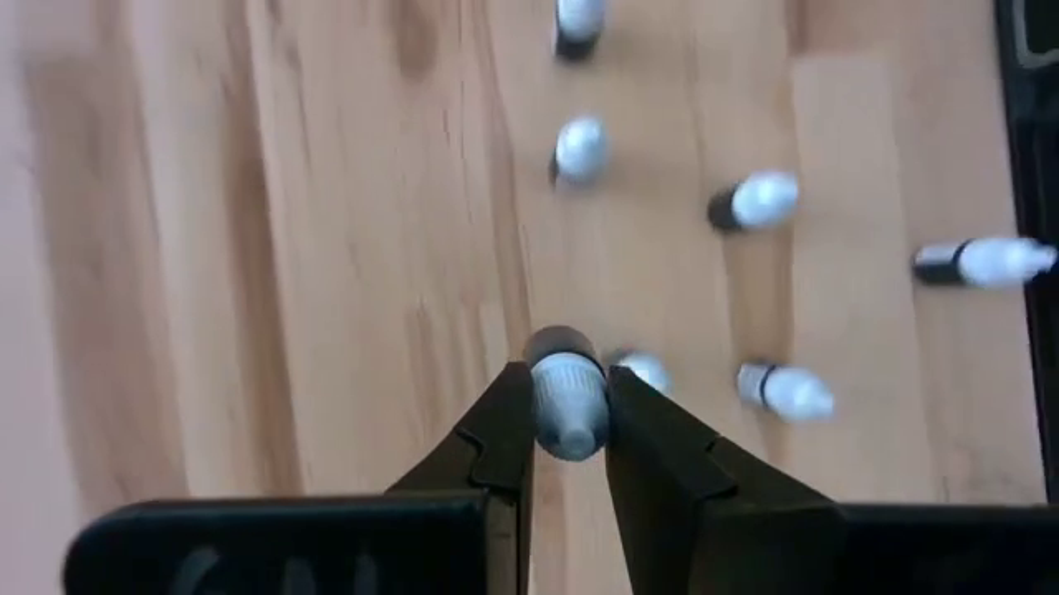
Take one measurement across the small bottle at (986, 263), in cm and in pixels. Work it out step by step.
Real size ≈ 1.9 cm
Edge pixels: (986, 238), (986, 286)
Size in pixels = 286 - 238 = 48 px
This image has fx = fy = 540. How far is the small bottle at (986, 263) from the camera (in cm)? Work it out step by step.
Depth = focal length * real size / size in pixels = 540 * 1.9 / 48 = 21.4 cm
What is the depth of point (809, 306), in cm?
23.3
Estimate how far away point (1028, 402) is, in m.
0.241
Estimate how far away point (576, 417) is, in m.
0.096
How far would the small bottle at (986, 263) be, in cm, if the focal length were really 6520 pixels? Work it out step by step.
Depth = focal length * real size / size in pixels = 6520 * 1.9 / 48 = 258.1 cm
